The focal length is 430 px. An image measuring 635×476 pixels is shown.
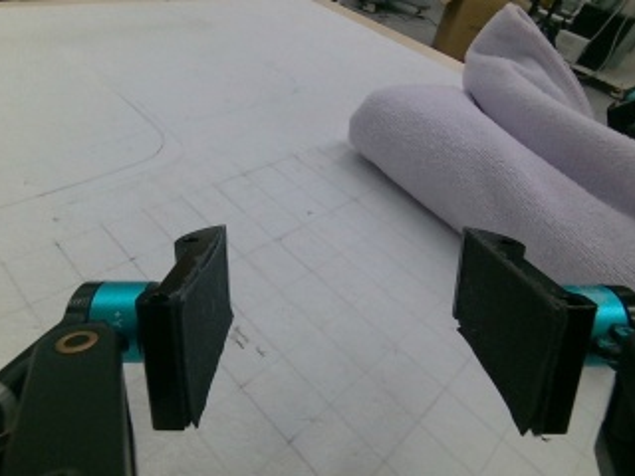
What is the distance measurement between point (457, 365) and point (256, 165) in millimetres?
146

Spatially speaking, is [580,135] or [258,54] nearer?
[580,135]

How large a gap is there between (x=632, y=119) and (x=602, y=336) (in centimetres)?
26.5

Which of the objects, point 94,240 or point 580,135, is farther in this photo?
point 580,135

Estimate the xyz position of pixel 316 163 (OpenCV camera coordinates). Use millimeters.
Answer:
(-1, -44, 258)

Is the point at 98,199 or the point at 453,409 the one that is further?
the point at 98,199

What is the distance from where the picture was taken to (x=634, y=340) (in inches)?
2.62

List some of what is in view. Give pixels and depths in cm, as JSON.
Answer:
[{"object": "towel", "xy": [516, 169], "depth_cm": 20.8}]

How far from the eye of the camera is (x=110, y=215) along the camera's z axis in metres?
0.19

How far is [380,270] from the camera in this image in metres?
0.20

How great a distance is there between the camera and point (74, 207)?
0.613 ft

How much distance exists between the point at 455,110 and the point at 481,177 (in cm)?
4.7

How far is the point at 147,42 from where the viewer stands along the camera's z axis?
33.2 centimetres

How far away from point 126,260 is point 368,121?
15.0 centimetres

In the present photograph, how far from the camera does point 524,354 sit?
77 mm

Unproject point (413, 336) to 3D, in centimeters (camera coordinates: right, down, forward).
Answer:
(3.9, 4.0, 17.8)

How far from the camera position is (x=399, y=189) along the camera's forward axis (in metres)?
0.26

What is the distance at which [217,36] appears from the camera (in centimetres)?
37.1
